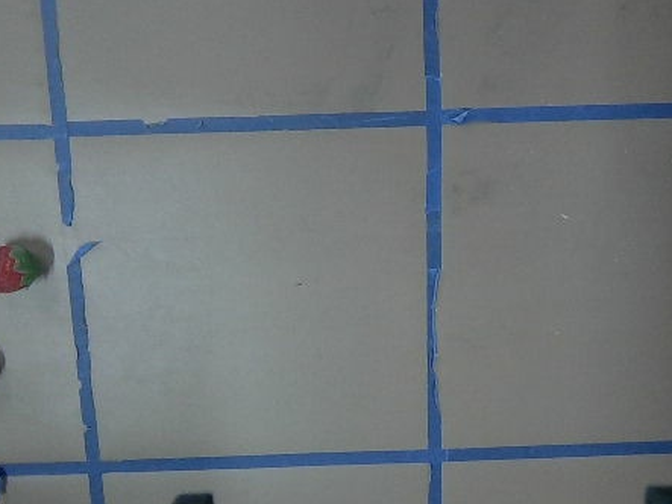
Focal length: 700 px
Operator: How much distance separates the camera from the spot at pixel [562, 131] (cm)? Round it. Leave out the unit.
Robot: 46
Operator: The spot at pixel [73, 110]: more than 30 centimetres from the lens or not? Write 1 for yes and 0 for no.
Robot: 1
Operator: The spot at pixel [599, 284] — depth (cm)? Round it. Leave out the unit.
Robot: 48
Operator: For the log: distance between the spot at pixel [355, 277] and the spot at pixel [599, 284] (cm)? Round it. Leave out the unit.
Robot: 17
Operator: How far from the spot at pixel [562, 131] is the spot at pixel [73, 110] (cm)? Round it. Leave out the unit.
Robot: 32
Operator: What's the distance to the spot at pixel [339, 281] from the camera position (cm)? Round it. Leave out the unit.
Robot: 48
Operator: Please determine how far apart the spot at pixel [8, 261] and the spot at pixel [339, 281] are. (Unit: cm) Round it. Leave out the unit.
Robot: 21
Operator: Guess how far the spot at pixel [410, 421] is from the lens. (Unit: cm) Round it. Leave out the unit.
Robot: 50
